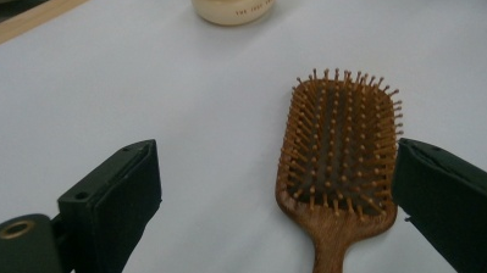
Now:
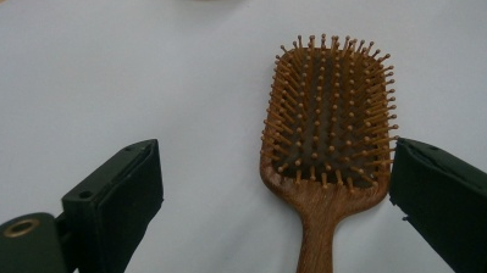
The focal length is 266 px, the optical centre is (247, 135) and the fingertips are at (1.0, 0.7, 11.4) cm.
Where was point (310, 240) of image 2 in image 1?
[322, 263]
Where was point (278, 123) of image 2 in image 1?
[294, 151]
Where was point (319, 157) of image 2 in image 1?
[331, 186]
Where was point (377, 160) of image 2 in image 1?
[386, 189]
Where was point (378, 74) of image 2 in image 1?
[388, 109]
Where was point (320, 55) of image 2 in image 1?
[333, 88]
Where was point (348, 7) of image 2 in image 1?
[360, 41]
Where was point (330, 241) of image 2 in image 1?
[340, 265]
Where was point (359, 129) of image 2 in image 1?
[369, 160]
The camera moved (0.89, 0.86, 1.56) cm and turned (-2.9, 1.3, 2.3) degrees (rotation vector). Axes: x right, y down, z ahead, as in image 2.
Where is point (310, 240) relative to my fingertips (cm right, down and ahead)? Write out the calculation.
Match in image 1: (322, 263)
Lens distortion: small
Corrected for the turn = (322, 263) rotated by (2.9, -1.3, -2.3) degrees = (319, 243)
Parallax in x = 319 − 310 = 9 px, too small to triangulate
Depth ≈ 14.7 cm
Right of the camera = (x − centre x) × depth ÷ focal length = (310 − 247) × 14.7 ÷ 266 = 3.5 cm
Down from the camera = (y − centre y) × depth ÷ focal length = (240 − 135) × 14.7 ÷ 266 = 5.8 cm
Offset = (right, down, depth) − fingertips = (3.5, 5.8, 14.7) − (1.0, 0.7, 11.4) = (2.5, 5.1, 3.3) cm
Would the fingertips close on that exact spot? no
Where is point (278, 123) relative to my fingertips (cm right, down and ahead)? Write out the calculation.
Match in image 1: (294, 151)
Lens distortion: small
Corrected for the turn = (294, 151) rotated by (2.9, -1.3, -2.3) degrees = (288, 136)
Parallax in y = 136 − 123 = 13 px
Pixels from centre = 136 − 135 = 1 px
Depth = (focal length × move down − pixels from centre × move ahead) ÷ parallax = (266 × 0.86 − 1 × 1.56) ÷ 13 = (228.76 − 1.56) ÷ 13 = 227.2 ÷ 13 = 17.5 cm
Right of the camera = (x − centre x) × depth ÷ focal length = (278 − 247) × 17.5 ÷ 266 = 2.0 cm
Down from the camera = (y − centre y) × depth ÷ focal length = (123 − 135) × 17.5 ÷ 266 = -0.8 cm
Offset = (right, down, depth) − fingertips = (2.0, -0.8, 17.5) − (1.0, 0.7, 11.4) = (1.0, -1.5, 6.1) cm
Would the fingertips close on that exact spot? no
